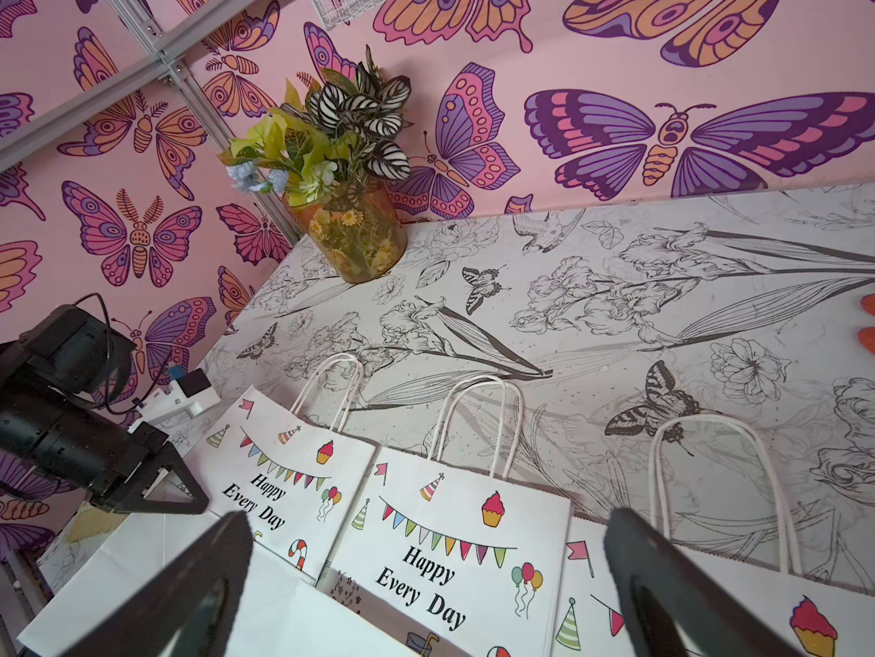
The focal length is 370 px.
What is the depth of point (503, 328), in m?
0.468
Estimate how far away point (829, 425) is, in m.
0.281
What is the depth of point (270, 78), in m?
0.654
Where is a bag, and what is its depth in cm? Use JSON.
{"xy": [448, 553], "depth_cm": 32.6}
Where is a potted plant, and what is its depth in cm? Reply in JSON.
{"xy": [327, 149], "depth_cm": 51.8}
